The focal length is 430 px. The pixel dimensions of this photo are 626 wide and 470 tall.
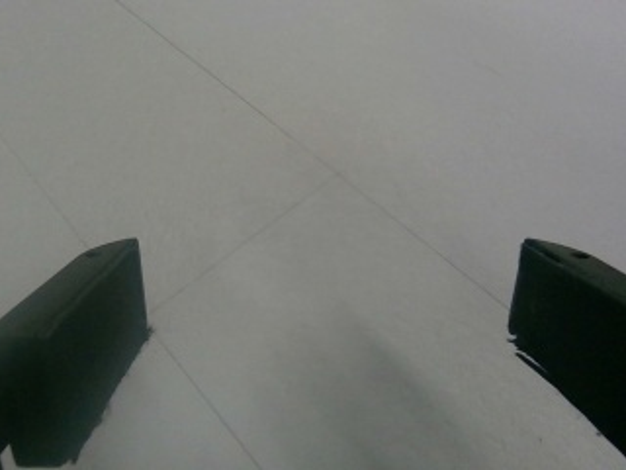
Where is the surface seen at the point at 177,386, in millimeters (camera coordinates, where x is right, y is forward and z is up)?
(-41, 126, -46)

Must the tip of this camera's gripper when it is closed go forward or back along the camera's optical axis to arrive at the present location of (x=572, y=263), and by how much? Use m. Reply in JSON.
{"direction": "back", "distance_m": 0.032}

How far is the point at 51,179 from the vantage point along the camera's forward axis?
0.536 ft

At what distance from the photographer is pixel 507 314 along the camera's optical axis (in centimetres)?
14.8

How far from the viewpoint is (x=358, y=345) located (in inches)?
5.44

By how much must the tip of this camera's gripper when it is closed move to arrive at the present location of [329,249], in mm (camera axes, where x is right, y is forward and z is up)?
(4, 44, 1)

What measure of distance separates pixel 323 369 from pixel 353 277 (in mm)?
34

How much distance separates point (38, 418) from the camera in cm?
5.9

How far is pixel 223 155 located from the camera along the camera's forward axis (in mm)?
177

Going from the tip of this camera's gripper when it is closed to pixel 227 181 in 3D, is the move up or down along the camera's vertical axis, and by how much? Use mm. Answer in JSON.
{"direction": "up", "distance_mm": 28}

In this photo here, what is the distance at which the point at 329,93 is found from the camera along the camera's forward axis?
0.204m

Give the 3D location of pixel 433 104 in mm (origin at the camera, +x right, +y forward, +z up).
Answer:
(57, 205, 62)

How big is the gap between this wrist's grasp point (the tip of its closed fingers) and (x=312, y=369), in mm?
41

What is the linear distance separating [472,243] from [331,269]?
0.055 m

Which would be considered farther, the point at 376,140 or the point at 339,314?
the point at 376,140

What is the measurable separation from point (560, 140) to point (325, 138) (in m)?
0.107

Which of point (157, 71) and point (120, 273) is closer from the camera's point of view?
point (120, 273)

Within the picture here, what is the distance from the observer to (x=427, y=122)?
0.650 ft

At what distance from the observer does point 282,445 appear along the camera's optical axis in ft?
0.394

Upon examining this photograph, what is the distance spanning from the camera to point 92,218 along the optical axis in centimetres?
15.5

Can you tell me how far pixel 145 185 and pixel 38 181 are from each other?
0.141 feet

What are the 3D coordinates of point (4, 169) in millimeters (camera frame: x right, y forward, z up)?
(-125, 164, 27)

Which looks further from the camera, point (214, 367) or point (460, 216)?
point (460, 216)

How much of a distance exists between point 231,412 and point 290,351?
0.083 feet

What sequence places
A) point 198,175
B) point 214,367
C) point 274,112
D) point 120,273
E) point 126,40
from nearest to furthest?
point 120,273 → point 214,367 → point 198,175 → point 274,112 → point 126,40

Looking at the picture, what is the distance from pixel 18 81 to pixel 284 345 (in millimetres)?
178

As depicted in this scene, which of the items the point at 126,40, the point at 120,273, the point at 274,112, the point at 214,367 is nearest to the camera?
the point at 120,273
